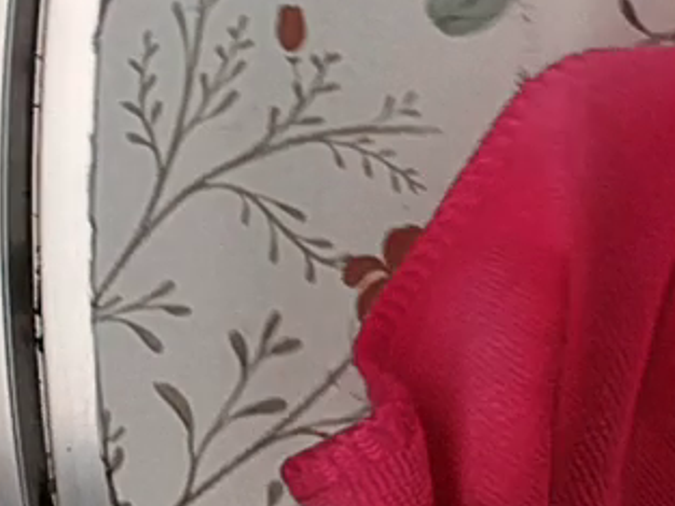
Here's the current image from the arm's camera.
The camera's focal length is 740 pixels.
Query: Can you tell how far the surface at (499,356) is from the camera?
Result: Around 0.109m
Query: What's the distance to the surface at (167,130) from the camera position?
Result: Around 0.130m
Query: Distance of the surface at (102,220) relative to the surface at (432,476)?
Result: Around 0.076m
Query: I want to know how far the surface at (74,149) is from the camera.
Result: Around 0.132m
